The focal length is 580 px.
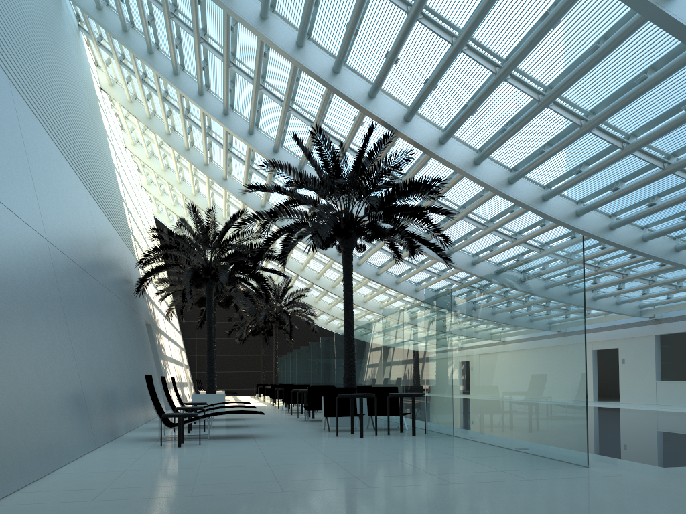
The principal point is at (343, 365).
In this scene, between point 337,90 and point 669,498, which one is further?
point 337,90

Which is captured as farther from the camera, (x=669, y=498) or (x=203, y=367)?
(x=203, y=367)

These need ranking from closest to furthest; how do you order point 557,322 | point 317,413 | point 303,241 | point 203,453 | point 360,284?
point 557,322 < point 203,453 < point 317,413 < point 303,241 < point 360,284

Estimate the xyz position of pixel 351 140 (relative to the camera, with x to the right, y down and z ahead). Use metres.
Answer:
(0.22, -6.02, 15.64)

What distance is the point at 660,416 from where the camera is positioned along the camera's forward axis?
52.0 ft

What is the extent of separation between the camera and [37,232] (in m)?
8.44

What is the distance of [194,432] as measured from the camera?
11.9 meters

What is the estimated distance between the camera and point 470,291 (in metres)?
9.69

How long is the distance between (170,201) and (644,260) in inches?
1117

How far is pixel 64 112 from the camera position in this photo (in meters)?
13.4

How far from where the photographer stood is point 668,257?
14.7 m

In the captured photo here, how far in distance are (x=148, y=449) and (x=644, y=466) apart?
22.3ft

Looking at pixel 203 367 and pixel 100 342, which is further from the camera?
pixel 203 367

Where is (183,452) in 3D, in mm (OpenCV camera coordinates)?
(-2309, 1257, 8477)

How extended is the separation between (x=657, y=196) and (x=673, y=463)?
8.24 meters

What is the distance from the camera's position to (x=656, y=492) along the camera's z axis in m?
5.14

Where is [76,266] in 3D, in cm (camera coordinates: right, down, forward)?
(-486, -181, 1062)

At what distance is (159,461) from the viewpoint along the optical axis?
24.6ft

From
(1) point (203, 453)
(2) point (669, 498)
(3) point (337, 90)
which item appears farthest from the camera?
(3) point (337, 90)

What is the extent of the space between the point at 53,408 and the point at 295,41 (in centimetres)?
993

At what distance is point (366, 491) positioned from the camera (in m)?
5.31

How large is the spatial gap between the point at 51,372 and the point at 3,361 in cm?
161

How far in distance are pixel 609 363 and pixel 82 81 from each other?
27.3 m
